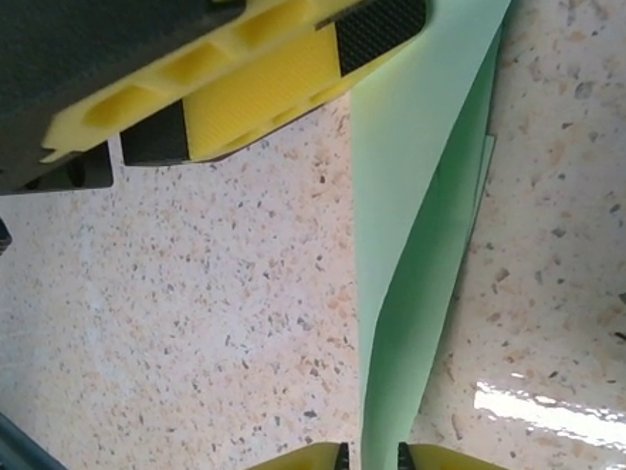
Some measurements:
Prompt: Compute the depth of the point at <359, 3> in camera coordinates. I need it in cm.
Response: Around 8 cm.

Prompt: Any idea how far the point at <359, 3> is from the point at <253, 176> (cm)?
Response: Around 10 cm, point to point.

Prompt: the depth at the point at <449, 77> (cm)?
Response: Somewhere near 12 cm.

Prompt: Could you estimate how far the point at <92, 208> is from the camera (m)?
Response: 0.28 m, roughly.

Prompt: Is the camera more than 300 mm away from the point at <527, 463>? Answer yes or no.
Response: No.

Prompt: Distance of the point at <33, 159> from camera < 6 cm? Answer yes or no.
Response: No.

